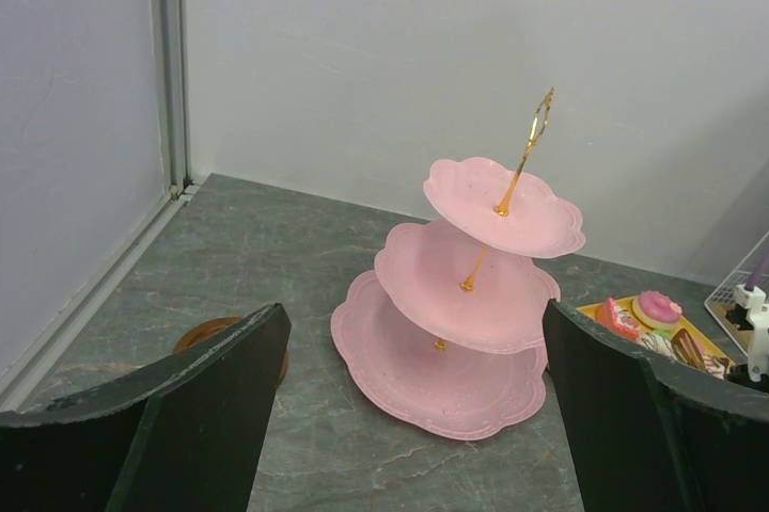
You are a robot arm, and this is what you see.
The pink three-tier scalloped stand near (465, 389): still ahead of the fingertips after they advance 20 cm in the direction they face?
nope
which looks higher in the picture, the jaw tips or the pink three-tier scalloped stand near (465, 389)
In the picture, the jaw tips appear higher than the pink three-tier scalloped stand near (465, 389).
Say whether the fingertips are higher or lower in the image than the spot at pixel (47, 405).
In the image, the fingertips appear higher than the spot at pixel (47, 405).
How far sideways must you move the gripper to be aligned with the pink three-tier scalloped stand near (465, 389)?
It comes to 2.0 in right.
